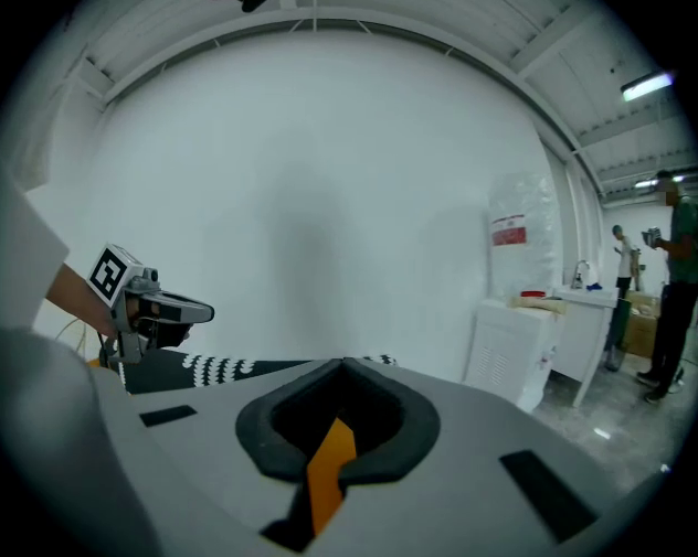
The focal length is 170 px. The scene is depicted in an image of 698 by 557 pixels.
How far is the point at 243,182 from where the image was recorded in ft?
1.56

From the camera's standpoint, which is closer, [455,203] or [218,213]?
[218,213]

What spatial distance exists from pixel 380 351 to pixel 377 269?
305mm

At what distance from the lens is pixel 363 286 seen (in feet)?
1.86

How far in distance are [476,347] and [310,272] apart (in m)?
0.75

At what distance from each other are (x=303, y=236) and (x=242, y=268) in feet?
0.76

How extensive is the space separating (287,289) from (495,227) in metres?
0.83

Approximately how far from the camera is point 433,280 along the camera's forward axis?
1.996ft

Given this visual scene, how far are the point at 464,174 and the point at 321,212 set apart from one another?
0.68 m

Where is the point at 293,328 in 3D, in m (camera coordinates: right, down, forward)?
(-0.188, 0.169, 0.537)

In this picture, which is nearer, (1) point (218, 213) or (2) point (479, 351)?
(1) point (218, 213)

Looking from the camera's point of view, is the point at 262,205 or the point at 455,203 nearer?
the point at 262,205

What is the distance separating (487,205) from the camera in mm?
635

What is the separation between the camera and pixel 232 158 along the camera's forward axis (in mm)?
458

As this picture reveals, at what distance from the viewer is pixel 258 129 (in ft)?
1.52

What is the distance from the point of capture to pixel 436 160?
579 mm

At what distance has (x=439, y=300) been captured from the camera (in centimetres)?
61.8

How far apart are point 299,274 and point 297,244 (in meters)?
0.10

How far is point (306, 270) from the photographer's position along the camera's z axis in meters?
0.53

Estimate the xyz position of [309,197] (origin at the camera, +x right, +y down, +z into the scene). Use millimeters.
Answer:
(-131, -271, 517)

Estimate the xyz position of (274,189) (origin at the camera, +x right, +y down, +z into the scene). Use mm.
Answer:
(-252, -304, 495)
